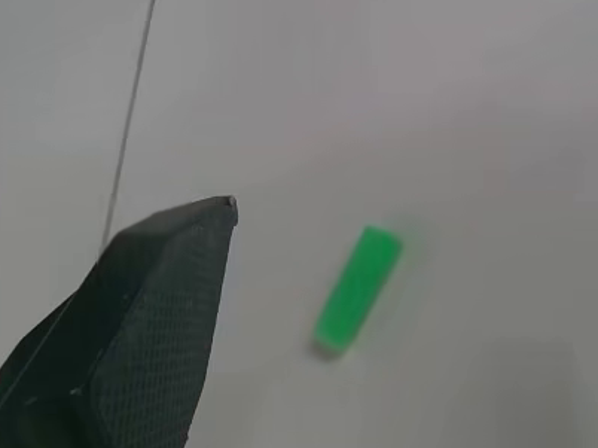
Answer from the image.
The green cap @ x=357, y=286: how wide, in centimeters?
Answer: roughly 1.2 cm
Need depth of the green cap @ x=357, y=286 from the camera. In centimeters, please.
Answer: 15.0 cm.
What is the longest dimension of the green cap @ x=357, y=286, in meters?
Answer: I make the green cap @ x=357, y=286 about 0.034 m.
